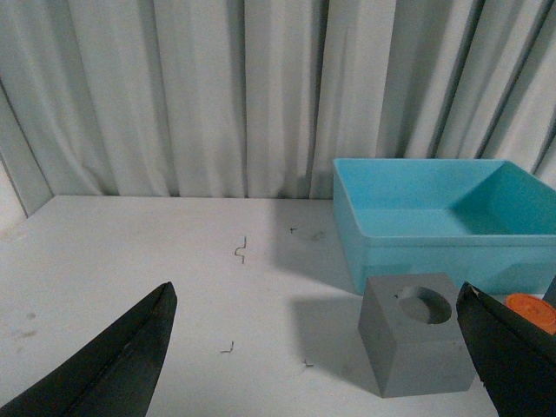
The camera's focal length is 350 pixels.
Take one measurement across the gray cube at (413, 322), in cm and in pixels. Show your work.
True span ≈ 11.7 cm
Endpoints: (409, 274), (421, 394)
Apparent span = √((421 − 409)² + (394 − 274)²) = 121 px
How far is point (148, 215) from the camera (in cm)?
62.8
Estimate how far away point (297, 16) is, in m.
0.495
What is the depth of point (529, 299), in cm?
34.6
